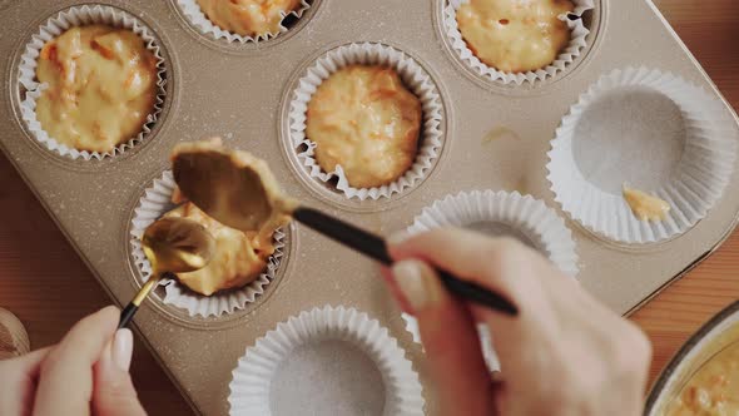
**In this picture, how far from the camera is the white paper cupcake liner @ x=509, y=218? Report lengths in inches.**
About 20.8 in

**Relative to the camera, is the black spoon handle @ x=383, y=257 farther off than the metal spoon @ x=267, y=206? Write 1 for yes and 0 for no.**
0

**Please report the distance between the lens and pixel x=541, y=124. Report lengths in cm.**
About 53.3 cm

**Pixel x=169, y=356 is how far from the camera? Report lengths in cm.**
About 52.1 cm

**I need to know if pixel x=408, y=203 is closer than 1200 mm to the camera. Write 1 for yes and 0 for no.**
1

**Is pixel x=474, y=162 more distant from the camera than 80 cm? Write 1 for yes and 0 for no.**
0

